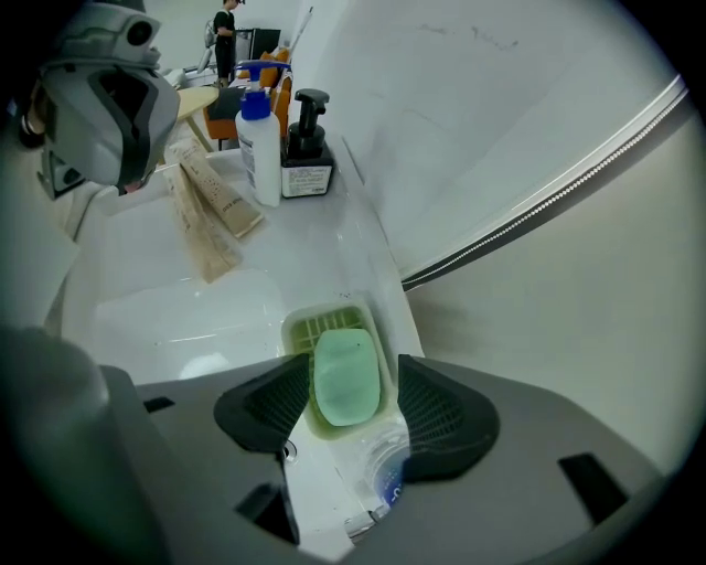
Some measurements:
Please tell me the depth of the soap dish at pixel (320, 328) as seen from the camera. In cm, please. ~15.4cm
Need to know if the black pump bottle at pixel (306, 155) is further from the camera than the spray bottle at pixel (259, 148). Yep
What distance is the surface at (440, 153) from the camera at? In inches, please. ~4.0in
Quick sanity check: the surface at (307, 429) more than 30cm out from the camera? Nope
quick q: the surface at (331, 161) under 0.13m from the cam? Nope
